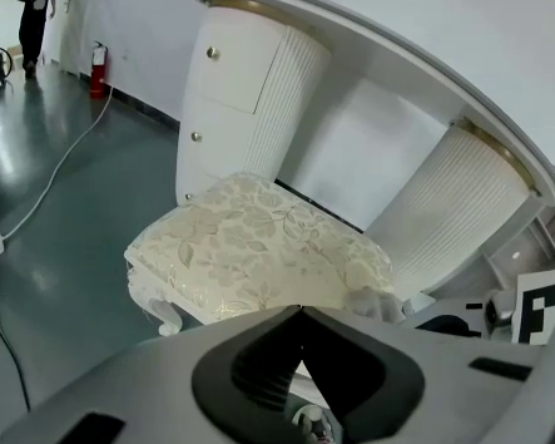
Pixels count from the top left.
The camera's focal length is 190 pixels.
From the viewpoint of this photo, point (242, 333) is 0.080 m away.
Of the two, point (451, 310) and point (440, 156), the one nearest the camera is point (451, 310).
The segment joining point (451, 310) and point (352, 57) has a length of 0.655 m.
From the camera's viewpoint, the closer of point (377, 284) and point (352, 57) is point (377, 284).
